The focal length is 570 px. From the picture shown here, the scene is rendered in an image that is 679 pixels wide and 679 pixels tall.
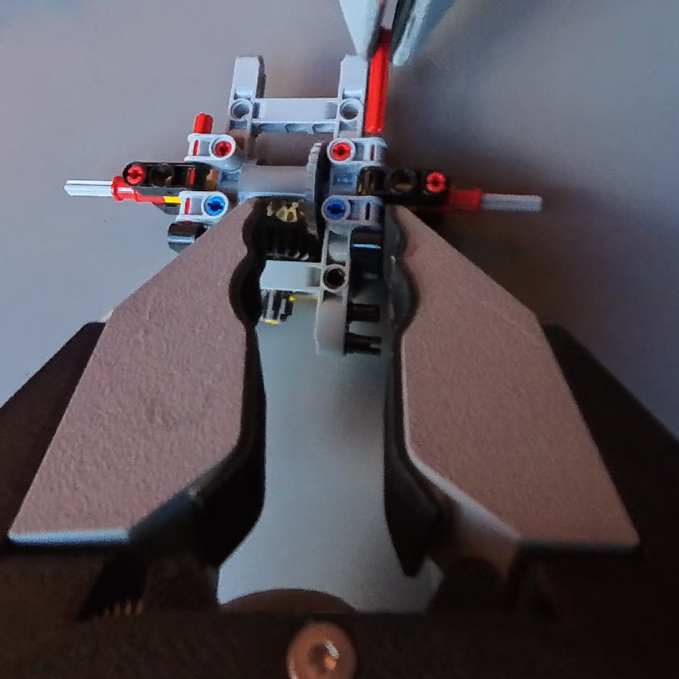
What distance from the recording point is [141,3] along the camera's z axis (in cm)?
19.3

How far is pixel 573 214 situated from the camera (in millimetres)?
161

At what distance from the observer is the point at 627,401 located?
0.083 m

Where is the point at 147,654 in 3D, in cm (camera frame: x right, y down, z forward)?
(-1.7, 2.7, 5.4)

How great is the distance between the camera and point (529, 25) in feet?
0.568

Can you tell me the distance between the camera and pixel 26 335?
0.567 ft

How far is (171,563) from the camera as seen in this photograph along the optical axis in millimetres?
64

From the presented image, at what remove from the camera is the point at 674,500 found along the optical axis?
0.071 m

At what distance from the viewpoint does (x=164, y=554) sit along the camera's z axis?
6.9cm

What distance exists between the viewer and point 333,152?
14.5cm
